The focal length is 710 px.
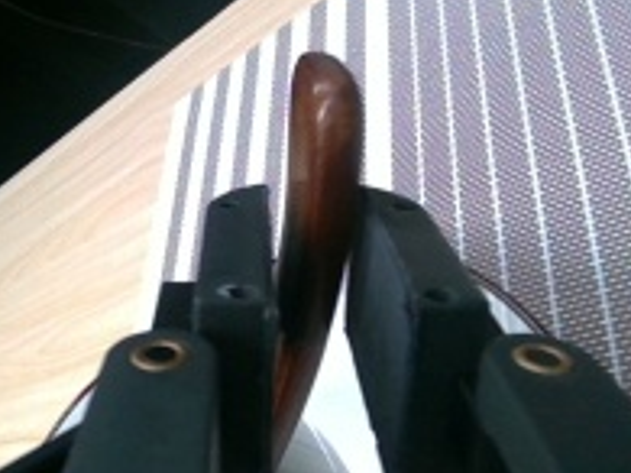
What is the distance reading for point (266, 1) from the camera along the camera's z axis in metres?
0.37

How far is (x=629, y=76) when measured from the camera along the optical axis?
200 millimetres

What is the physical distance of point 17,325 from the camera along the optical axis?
42.9 cm

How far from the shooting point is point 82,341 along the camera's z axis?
0.36 meters

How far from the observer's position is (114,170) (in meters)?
0.42

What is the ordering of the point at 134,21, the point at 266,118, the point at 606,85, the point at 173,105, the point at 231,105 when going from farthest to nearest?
the point at 134,21 → the point at 173,105 → the point at 231,105 → the point at 266,118 → the point at 606,85

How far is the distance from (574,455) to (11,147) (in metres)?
1.56

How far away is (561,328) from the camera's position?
18.6 cm

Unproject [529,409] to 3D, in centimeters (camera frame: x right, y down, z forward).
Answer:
(1.8, 1.5, 6.4)

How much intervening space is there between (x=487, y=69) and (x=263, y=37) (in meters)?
0.15

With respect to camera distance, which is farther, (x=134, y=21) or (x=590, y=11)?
(x=134, y=21)

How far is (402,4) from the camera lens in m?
0.28

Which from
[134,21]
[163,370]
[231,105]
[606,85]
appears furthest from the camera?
[134,21]

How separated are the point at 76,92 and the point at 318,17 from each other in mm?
1348

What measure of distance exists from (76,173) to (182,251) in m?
0.17

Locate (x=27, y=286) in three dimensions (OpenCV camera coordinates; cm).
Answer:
(-18.7, 3.3, 44.2)

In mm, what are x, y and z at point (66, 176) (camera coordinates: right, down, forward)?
(-173, -41, 471)

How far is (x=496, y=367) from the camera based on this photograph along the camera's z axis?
0.07 metres

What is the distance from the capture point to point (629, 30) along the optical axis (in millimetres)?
206

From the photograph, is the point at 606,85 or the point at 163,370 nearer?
the point at 163,370

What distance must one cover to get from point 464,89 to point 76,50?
1.42 meters

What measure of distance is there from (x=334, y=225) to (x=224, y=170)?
9.48 inches

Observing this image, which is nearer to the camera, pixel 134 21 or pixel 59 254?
pixel 59 254
